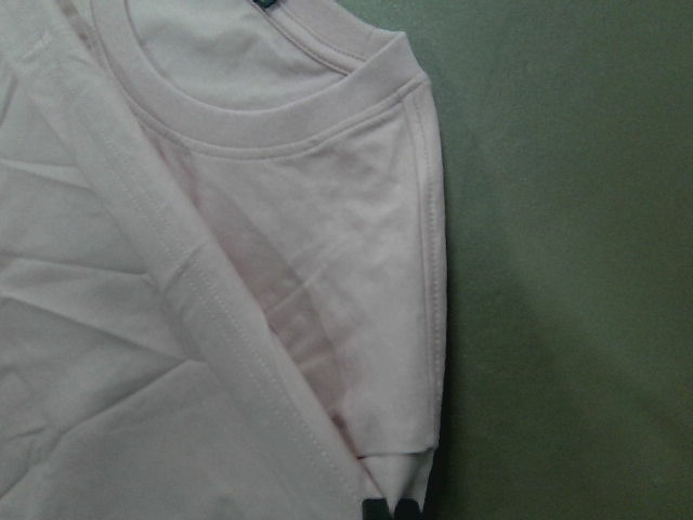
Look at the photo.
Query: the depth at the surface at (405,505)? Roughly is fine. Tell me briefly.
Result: Its depth is about 16 cm.
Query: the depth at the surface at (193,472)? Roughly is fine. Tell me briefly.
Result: Its depth is about 20 cm.
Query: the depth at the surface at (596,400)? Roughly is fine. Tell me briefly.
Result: Its depth is about 17 cm.
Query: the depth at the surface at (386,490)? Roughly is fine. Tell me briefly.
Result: Its depth is about 16 cm.
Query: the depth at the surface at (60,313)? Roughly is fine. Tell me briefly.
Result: Its depth is about 21 cm.
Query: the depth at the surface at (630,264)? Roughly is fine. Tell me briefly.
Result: Its depth is about 18 cm.
